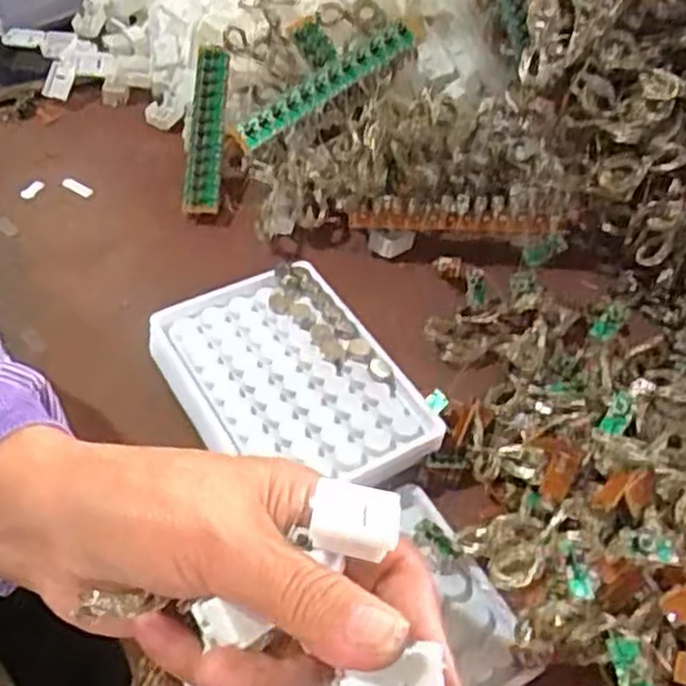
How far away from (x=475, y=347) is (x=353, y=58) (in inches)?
8.02

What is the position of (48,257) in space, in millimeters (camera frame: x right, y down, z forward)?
(-180, -52, 449)

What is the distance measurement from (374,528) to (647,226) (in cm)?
28.2

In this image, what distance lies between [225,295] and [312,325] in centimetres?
5.1

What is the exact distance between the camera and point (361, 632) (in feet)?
0.68

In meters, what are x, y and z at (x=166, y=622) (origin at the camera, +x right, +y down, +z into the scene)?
(-0.057, 0.089, 0.238)

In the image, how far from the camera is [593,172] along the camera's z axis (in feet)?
1.42

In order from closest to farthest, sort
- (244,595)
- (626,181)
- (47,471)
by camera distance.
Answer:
(244,595)
(47,471)
(626,181)

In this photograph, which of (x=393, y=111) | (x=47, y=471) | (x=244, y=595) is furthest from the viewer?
(x=393, y=111)

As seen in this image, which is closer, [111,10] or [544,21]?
[544,21]

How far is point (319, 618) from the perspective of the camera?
212mm

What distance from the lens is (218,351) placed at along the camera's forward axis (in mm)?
378

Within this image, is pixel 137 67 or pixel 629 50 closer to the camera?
pixel 629 50

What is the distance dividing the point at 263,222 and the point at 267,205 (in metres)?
0.01

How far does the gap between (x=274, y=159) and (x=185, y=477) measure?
30.6 cm

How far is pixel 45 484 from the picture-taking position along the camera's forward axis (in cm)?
24.0

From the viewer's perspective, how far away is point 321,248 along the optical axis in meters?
0.47

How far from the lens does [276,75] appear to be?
52.8 cm

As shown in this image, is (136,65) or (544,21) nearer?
(544,21)

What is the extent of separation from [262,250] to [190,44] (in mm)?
215

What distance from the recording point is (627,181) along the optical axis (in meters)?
0.42

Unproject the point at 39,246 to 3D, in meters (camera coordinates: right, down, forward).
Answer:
(-0.188, -0.059, 0.456)

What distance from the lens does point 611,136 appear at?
418mm
